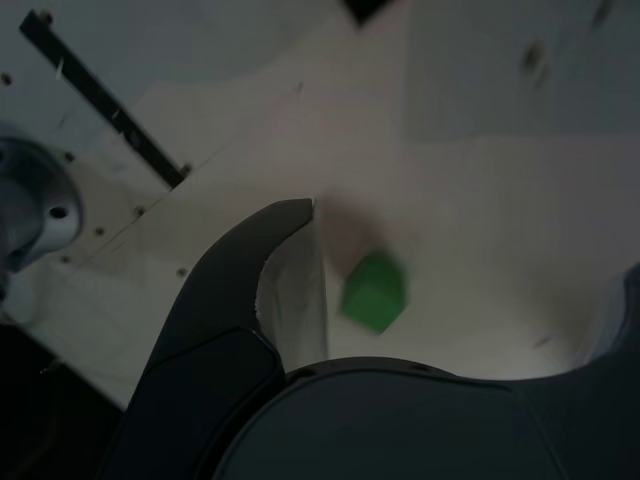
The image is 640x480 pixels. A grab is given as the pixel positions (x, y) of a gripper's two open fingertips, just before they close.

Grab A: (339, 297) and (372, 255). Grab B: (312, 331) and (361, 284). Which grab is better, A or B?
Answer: A

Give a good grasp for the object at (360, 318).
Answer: [[330, 286], [417, 291]]

